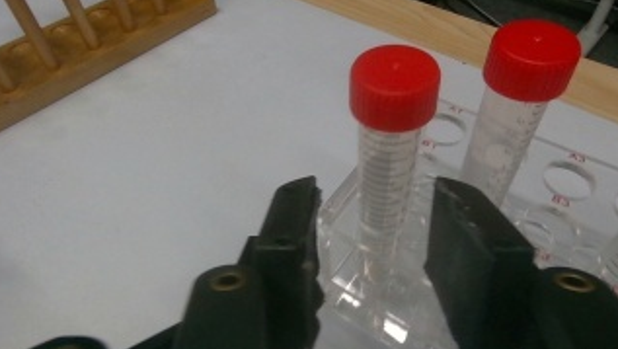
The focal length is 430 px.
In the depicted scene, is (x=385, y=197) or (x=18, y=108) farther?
(x=18, y=108)

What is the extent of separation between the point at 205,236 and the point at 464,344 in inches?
6.49

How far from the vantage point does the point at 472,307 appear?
0.075 meters

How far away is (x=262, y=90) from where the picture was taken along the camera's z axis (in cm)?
29.8

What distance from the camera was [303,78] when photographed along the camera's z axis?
0.997ft

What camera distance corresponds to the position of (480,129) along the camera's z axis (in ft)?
0.391

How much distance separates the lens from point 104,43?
317 millimetres

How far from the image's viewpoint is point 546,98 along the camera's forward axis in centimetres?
10.0

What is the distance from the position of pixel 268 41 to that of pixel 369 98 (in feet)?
0.860

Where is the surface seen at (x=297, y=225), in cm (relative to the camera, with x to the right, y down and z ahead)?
(-0.2, 1.0, 8.1)

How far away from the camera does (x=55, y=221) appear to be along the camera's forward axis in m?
0.232

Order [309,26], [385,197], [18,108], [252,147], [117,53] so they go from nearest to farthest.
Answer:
[385,197] < [252,147] < [18,108] < [117,53] < [309,26]

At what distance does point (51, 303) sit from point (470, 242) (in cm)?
20.0

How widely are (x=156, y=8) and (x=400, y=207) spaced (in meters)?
0.294

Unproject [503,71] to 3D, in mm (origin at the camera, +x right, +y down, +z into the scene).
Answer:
(47, -25, 101)

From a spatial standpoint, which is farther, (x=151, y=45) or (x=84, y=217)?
(x=151, y=45)

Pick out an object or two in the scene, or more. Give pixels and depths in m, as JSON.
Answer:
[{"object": "tube", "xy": [388, 153], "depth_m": 0.107}]

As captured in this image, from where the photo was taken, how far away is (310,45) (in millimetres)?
332
